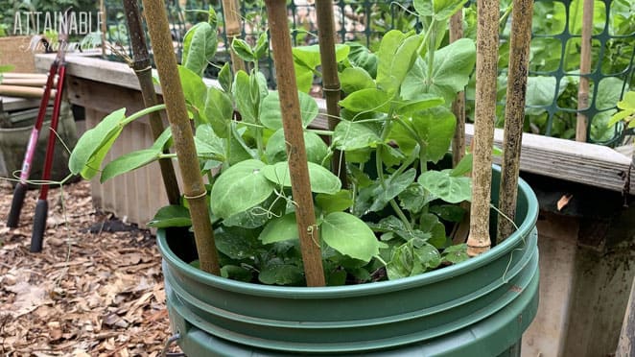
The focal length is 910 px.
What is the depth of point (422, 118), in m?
0.886
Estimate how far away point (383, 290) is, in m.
0.720
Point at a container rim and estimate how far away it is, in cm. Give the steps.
Location: (361, 287)
Edges: (168, 264), (530, 232)
Size in pixels = sqrt((530 - 168)^2 + (264 - 232)^2) = 363 px
Real size ≈ 29.6 cm
Depth = focal length * real size / size in pixels = 910 * 29.6 / 363 = 74.2 cm
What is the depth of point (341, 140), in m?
0.837
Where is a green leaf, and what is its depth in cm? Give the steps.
Location: (315, 177)
Edges: (262, 170), (341, 183)
Size in pixels = sqrt((341 - 262)^2 + (183 - 170)^2) = 80 px
Real size ≈ 6.7 cm
Depth = focal length * real size / size in pixels = 910 * 6.7 / 80 = 76.2 cm
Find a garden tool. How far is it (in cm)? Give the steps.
Location: (49, 150)
Edges: (32, 249), (62, 31)
Size in pixels = sqrt((62 - 32)^2 + (249 - 31)^2) = 220 px
Real size ≈ 48.1 cm
Depth = focal length * real size / size in pixels = 910 * 48.1 / 220 = 199.0 cm
